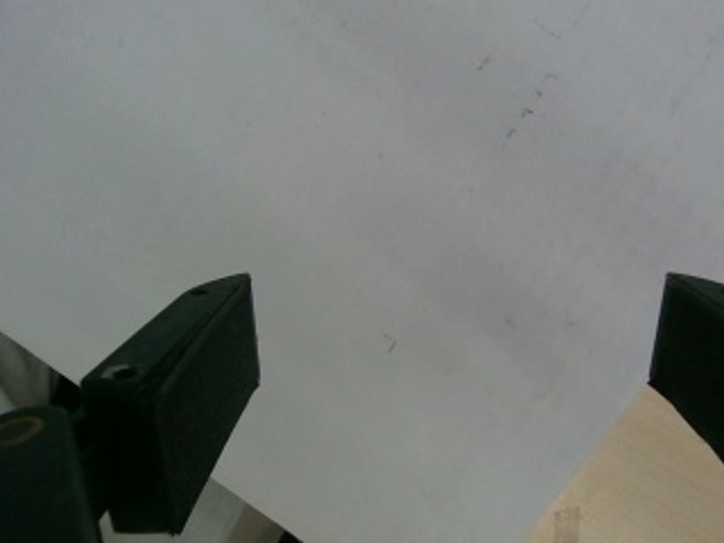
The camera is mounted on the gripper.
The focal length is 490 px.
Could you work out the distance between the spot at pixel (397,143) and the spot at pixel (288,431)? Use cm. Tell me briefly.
The spot at pixel (397,143) and the spot at pixel (288,431) are 14 centimeters apart.
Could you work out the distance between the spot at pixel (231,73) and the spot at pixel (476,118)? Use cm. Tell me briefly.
The spot at pixel (231,73) and the spot at pixel (476,118) are 11 centimeters apart.
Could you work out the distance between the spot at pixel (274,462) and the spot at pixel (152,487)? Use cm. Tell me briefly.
The spot at pixel (274,462) and the spot at pixel (152,487) are 17 centimeters apart.
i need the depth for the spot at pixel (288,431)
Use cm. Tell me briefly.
Along the camera's viewing axis, the spot at pixel (288,431) is 23 centimeters out.
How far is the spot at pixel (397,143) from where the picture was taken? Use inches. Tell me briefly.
The depth of the spot at pixel (397,143) is 8 inches.
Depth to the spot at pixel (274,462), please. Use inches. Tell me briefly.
The camera is separated from the spot at pixel (274,462) by 9 inches.
